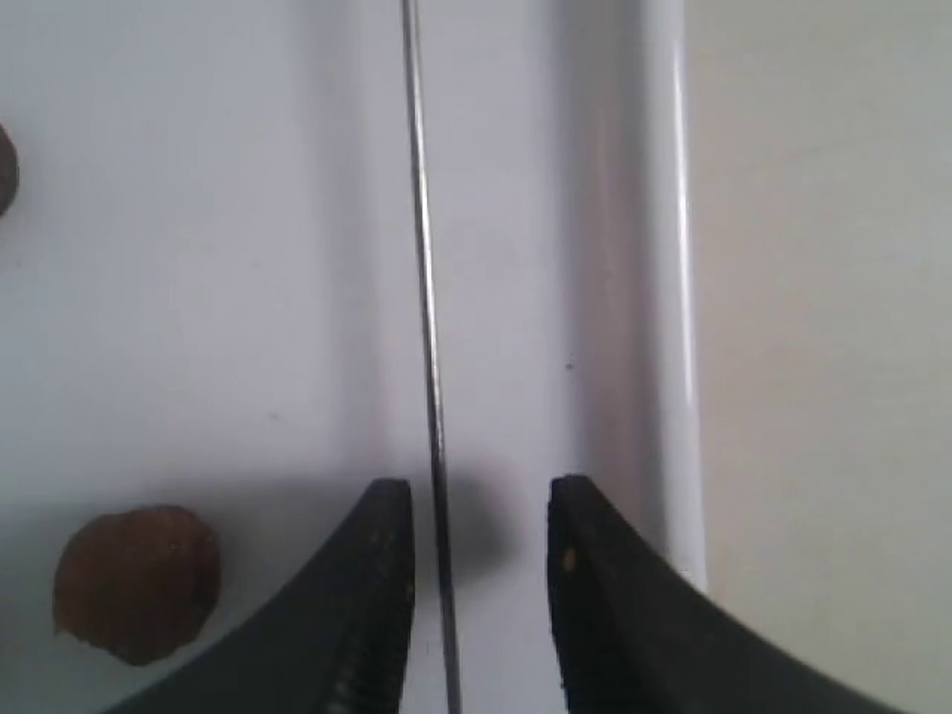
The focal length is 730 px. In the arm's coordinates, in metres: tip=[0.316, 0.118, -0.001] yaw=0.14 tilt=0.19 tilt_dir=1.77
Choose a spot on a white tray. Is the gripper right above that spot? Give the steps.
White tray: at (210, 320)
Spot straight below the gripper: (481, 506)
Error right in the image ~ -0.048 m
Error up in the image ~ 0.032 m
Image right, in the arm's axes = (cos(yaw), sin(yaw)) = (cos(0.14), sin(0.14)) = (0.990, 0.140)
Image up, in the arm's axes = (-sin(yaw), cos(yaw)) = (-0.140, 0.990)
Move = error right * image right + error up * image up = -0.048 * (0.990, 0.140) + 0.032 * (-0.140, 0.990) = (-0.052, 0.025) m
New position = tip + move = (0.316, 0.118) + (-0.052, 0.025) = (0.264, 0.143) m
Distance to move = sqrt((-0.052)**2 + 0.025**2) = 0.058 m
Lined up (within 0.02 m)? 0.058 >= 0.02, so no
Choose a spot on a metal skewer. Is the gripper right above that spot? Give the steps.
Metal skewer: at (444, 564)
Spot straight below the gripper: (481, 506)
Error right in the image ~ -0.006 m
Error up in the image ~ -0.011 m
Image right, in the arm's axes = (cos(yaw), sin(yaw)) = (cos(0.14), sin(0.14)) = (0.990, 0.140)
Image up, in the arm's axes = (-sin(yaw), cos(yaw)) = (-0.140, 0.990)
Move = error right * image right + error up * image up = -0.006 * (0.990, 0.140) + (-0.011) * (-0.140, 0.990) = (-0.004, -0.012) m
New position = tip + move = (0.316, 0.118) + (-0.004, -0.012) = (0.312, 0.106) m
Distance to move = sqrt((-0.004)**2 + (-0.012)**2) = 0.013 m
Lined up (within 0.02 m)? 0.013 < 0.02, so yes
